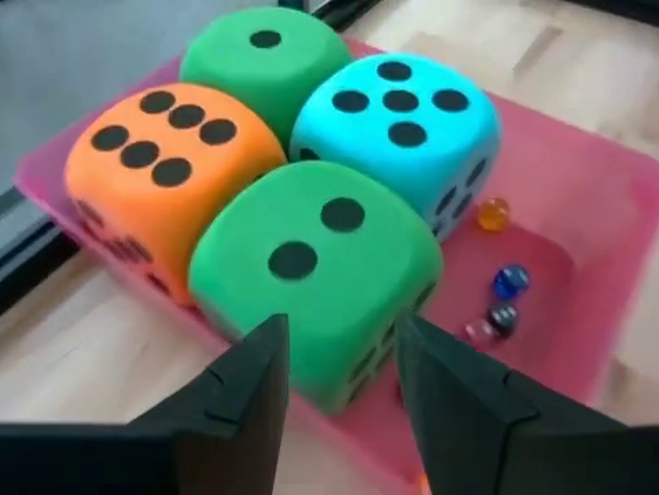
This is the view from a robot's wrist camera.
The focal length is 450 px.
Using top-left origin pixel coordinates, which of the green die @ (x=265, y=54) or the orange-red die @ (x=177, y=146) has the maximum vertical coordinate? The orange-red die.
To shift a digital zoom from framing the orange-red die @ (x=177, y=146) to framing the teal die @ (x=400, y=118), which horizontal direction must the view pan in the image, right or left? Right.
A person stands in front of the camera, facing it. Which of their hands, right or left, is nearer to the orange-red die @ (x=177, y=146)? Right.
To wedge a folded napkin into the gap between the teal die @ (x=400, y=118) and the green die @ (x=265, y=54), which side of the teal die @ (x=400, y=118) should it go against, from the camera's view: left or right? Left.
